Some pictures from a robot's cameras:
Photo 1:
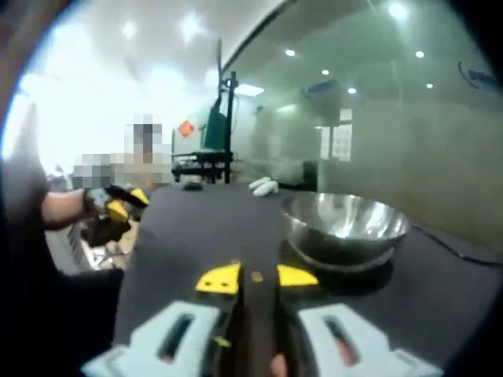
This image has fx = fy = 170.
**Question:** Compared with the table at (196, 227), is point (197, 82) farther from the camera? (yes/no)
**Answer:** yes

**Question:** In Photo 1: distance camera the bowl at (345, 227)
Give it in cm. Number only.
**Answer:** 26.1

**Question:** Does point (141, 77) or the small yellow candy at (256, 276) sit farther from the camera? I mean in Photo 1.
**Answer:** point (141, 77)

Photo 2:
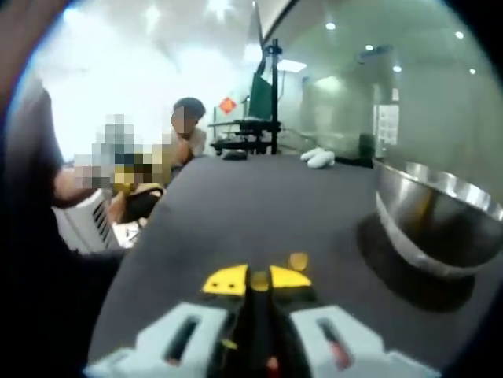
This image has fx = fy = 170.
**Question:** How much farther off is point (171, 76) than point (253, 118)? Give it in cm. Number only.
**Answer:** 149.8

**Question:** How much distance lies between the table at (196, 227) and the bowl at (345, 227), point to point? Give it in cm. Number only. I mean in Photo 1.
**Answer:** 30.5

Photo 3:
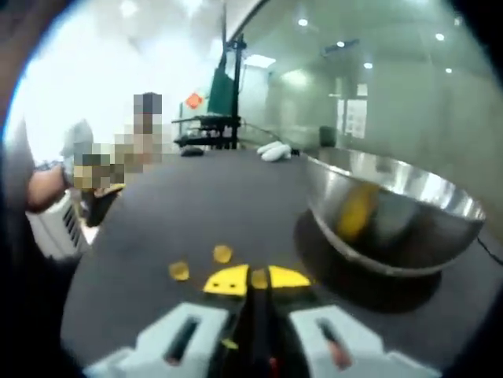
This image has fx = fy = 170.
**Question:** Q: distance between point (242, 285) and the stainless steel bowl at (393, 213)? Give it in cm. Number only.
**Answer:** 8.7

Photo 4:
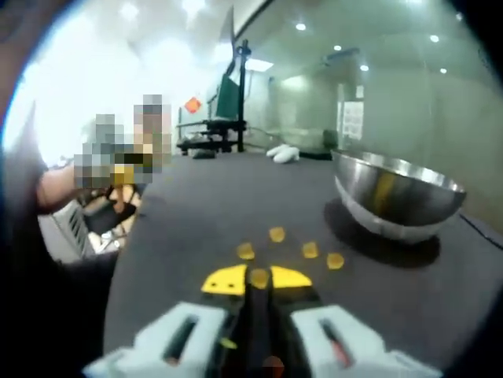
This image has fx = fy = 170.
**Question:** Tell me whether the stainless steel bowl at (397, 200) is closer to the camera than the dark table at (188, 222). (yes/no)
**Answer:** yes

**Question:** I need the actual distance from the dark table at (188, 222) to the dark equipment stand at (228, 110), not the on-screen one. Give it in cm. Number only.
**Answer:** 82.9

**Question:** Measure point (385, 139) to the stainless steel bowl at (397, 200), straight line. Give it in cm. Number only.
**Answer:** 54.3

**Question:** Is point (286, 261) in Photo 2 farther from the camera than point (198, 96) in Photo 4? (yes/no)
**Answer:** no

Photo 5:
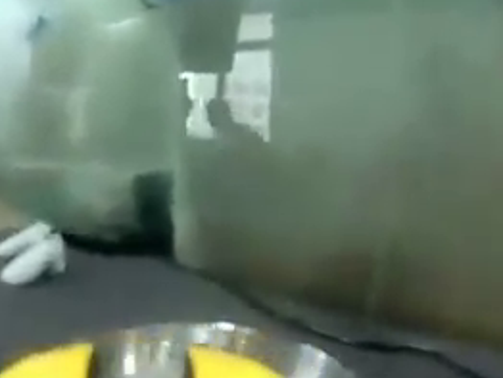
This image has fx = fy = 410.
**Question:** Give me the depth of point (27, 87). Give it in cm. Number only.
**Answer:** 109.0

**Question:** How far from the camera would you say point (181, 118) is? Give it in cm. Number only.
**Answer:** 74.2

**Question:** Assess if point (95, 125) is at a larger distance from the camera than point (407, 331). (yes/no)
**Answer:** yes

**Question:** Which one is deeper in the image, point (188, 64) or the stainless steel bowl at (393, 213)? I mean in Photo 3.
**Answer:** point (188, 64)

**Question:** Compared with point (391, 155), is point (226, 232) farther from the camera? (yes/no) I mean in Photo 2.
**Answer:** no

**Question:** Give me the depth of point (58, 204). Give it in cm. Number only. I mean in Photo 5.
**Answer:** 103.2

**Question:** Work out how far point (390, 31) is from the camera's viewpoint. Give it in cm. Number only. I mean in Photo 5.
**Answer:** 50.3

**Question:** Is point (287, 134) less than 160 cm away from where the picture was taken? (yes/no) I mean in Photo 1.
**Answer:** yes

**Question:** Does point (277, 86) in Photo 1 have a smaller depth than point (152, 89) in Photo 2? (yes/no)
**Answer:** yes

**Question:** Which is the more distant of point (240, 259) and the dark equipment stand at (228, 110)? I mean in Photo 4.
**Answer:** dark equipment stand at (228, 110)

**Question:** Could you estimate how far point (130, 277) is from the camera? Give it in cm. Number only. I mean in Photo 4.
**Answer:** 9.7

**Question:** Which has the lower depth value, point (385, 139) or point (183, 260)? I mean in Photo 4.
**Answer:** point (183, 260)

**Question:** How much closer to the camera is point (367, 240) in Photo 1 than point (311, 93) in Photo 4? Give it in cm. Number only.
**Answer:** 64.0

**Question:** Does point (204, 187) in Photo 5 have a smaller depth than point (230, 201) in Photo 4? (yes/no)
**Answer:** no

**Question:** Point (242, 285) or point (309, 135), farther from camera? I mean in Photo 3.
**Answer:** point (309, 135)

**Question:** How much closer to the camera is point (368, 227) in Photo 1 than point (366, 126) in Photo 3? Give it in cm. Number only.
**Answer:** 24.4

